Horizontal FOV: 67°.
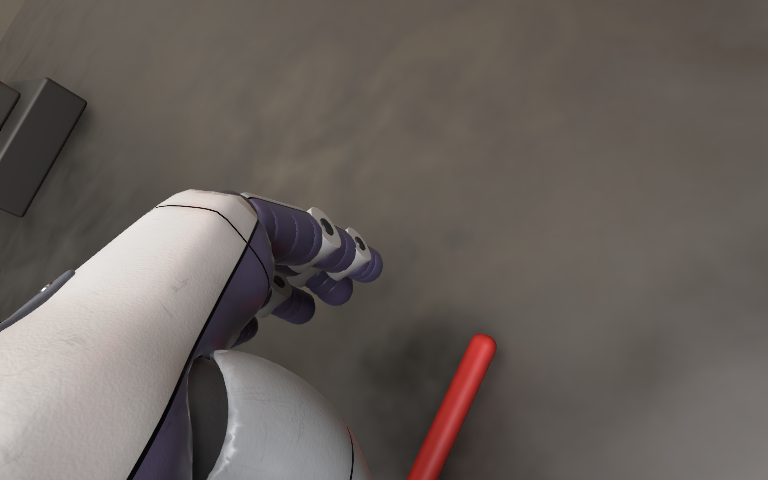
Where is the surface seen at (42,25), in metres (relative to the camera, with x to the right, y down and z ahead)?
(-0.485, -0.304, 0.819)

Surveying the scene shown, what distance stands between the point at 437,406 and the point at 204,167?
0.249 m

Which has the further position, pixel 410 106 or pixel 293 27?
pixel 293 27

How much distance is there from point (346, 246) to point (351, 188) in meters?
0.101

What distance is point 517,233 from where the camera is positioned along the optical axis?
0.738 feet

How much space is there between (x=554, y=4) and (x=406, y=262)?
0.136 meters

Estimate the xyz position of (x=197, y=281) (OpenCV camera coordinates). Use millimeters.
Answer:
(-34, 8, 106)

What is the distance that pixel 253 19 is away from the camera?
436 mm

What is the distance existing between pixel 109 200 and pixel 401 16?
27.5 centimetres

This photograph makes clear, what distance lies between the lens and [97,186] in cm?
47.7

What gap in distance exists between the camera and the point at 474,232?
0.777 feet

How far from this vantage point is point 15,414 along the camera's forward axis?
0.226ft

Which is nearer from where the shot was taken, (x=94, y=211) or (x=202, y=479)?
(x=202, y=479)

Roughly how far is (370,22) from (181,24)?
0.828 ft

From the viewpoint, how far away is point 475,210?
0.791 ft

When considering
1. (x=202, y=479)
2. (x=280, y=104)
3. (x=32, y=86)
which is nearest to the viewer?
(x=202, y=479)

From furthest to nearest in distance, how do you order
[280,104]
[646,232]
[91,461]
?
[280,104] → [646,232] → [91,461]

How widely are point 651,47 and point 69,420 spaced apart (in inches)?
9.07

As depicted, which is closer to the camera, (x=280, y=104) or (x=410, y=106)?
(x=410, y=106)

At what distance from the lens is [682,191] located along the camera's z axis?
19.4cm

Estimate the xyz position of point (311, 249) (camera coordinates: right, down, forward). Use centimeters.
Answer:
(-2.2, 0.3, 17.4)

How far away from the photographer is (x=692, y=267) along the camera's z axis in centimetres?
18.2

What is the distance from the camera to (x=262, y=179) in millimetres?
342
